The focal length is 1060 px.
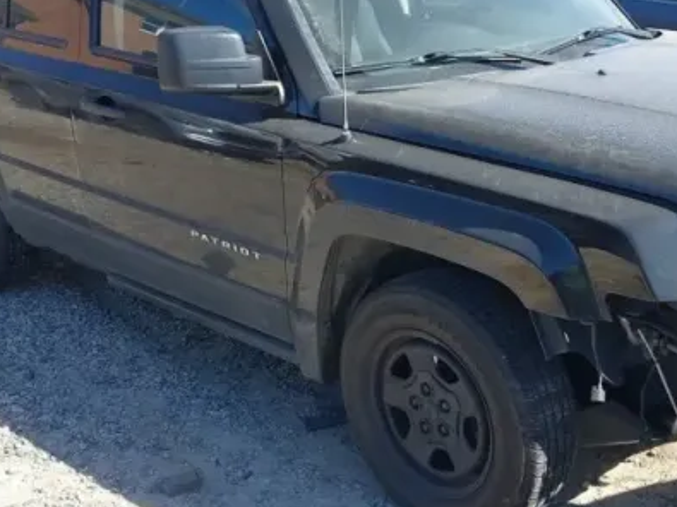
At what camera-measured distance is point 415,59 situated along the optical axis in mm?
3576

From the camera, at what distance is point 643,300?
8.69 feet

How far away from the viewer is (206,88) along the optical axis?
3330 mm

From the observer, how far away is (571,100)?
3.17 meters

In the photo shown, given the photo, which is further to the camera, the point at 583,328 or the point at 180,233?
the point at 180,233

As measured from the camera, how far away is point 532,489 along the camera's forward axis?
10.0 feet

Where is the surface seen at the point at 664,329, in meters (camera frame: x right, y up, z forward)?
(0.84, -0.20, 2.73)

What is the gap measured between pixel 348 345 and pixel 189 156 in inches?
37.6

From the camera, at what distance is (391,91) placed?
339 centimetres

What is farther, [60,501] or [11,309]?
[11,309]

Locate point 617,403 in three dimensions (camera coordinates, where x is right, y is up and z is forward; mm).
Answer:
(833, -447, 3158)

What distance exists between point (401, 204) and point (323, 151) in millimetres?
396

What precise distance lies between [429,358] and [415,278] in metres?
0.25

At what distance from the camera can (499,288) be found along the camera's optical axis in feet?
10.1

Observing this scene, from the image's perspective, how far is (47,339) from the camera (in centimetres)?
506

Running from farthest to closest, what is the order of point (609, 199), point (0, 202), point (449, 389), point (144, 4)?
point (0, 202)
point (144, 4)
point (449, 389)
point (609, 199)

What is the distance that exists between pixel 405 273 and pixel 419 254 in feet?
0.38

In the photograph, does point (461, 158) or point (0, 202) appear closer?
point (461, 158)

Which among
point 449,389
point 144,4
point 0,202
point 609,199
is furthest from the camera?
point 0,202

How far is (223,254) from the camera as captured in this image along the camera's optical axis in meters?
3.87

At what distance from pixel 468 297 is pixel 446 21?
1.17 metres

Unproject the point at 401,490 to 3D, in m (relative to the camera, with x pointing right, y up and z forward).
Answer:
(0.21, -0.77, 3.45)

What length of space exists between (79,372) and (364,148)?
2085 mm
